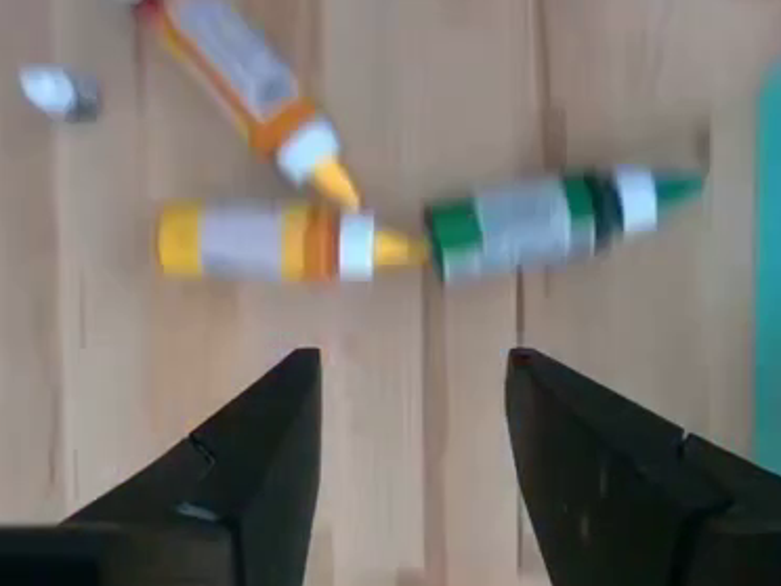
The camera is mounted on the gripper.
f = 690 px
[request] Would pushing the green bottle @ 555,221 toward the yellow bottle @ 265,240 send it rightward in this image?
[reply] No.
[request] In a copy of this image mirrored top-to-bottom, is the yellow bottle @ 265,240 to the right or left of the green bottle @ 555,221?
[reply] Left.
